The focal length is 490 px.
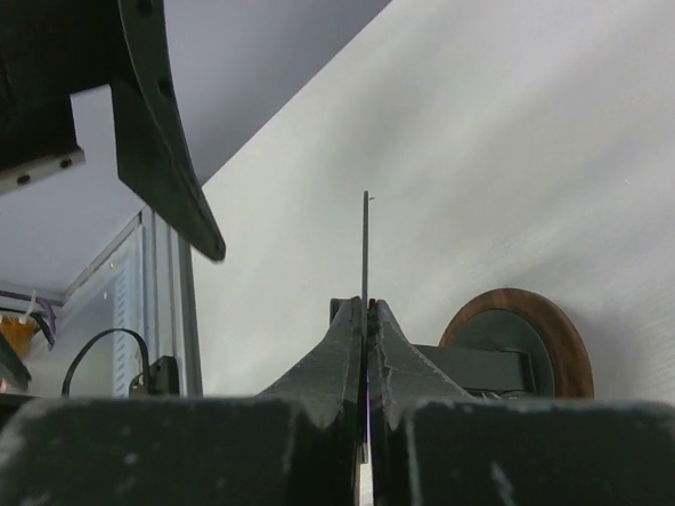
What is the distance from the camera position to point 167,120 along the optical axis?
220 mm

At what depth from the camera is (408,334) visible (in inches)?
11.57

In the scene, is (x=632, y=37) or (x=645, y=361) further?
(x=632, y=37)

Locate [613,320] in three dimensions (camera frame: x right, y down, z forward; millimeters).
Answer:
(127, 31, 218)

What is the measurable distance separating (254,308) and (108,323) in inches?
10.55

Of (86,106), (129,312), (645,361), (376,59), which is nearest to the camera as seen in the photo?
(645,361)

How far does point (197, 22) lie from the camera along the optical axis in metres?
0.432

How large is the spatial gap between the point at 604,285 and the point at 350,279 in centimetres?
16.4

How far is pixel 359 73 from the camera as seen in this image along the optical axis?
395 millimetres

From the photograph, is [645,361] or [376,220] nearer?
[645,361]

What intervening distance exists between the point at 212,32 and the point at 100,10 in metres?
0.261

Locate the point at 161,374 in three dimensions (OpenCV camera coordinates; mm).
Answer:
(-159, 111, 459)

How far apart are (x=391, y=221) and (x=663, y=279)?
0.165 metres

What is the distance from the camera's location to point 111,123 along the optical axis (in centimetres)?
50.0

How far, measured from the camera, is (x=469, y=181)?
294 mm

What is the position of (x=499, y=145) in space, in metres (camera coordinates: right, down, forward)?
(0.097, -0.064, 0.286)

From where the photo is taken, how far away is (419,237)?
309 millimetres

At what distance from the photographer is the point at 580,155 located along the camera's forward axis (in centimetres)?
25.0

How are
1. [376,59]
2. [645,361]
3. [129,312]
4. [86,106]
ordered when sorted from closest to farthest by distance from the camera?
[645,361], [376,59], [86,106], [129,312]

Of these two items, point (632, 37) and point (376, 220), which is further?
point (376, 220)

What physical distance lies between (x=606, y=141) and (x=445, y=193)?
9.5 centimetres

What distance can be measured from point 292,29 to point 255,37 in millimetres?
34

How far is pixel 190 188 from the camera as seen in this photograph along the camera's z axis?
0.226m
